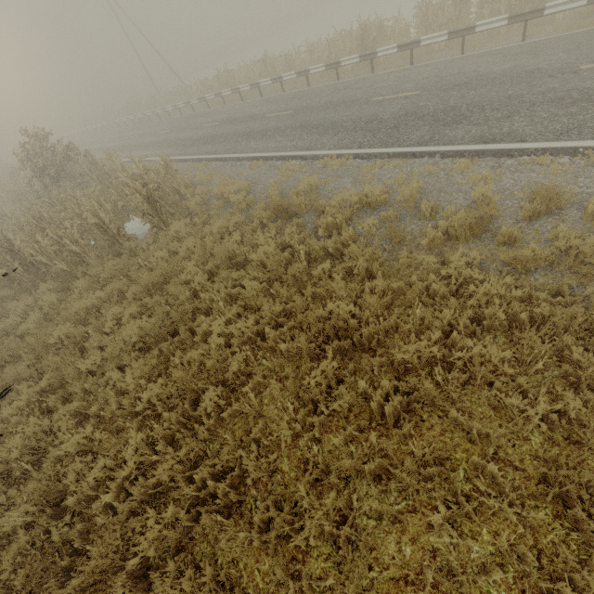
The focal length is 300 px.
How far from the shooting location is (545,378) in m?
3.62

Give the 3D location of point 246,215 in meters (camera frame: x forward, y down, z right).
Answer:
(8.83, -2.41, -1.50)

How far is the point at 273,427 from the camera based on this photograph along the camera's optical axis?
4344 mm

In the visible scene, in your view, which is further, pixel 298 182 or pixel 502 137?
pixel 298 182

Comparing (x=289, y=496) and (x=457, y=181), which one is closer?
(x=289, y=496)

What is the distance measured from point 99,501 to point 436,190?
26.8 feet

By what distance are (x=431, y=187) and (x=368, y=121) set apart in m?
4.74

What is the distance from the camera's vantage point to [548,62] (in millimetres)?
8305

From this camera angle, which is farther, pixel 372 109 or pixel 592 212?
pixel 372 109

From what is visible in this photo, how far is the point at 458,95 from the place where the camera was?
8.84 meters

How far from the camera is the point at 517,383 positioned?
359 cm

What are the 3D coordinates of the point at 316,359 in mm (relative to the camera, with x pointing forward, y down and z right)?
(4879, 1029, 313)

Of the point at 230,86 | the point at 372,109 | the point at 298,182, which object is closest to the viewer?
the point at 298,182

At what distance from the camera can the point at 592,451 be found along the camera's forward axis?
3.01 metres

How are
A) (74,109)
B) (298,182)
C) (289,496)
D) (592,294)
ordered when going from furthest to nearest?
(74,109), (298,182), (592,294), (289,496)

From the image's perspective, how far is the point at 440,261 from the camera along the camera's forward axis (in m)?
5.24

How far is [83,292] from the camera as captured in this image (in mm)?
8273

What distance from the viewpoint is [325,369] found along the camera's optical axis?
13.7 ft

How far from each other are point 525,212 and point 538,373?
9.27ft

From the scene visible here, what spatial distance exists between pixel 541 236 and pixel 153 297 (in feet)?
25.0

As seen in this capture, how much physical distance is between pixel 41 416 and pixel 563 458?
295 inches

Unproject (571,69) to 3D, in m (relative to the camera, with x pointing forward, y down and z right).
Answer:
(7.59, -5.82, 7.01)

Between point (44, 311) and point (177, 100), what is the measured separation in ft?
94.0
